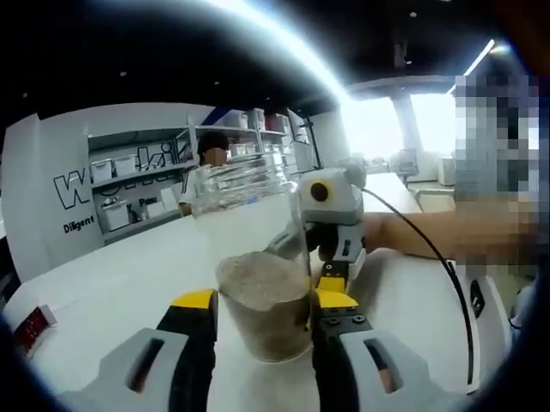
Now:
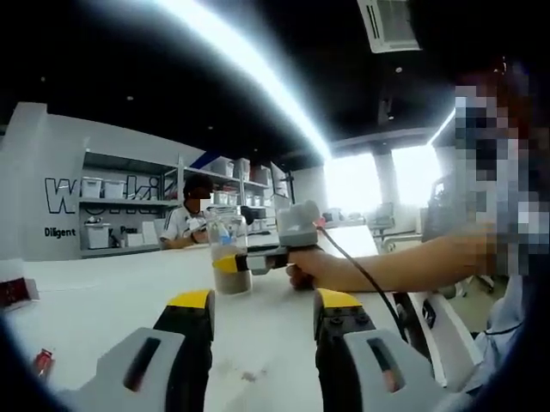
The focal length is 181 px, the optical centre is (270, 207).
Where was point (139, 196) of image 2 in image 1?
[153, 165]
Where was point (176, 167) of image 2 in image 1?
[187, 128]
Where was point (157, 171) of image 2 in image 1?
[168, 136]
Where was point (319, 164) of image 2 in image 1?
[337, 108]
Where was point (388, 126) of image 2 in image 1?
[406, 70]
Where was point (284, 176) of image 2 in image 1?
[302, 122]
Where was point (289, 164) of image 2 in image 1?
[306, 109]
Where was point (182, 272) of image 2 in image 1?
[203, 245]
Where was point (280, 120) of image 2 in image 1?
[290, 66]
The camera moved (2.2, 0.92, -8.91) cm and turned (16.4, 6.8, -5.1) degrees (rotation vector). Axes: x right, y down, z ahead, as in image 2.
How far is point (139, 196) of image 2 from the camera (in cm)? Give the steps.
Match in image 1: (153, 165)
Lens distortion: too large to triangulate
Depth: about 227.9 cm
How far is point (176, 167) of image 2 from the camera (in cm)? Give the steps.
Match in image 1: (187, 128)
Lens distortion: too large to triangulate
Depth: about 239.7 cm
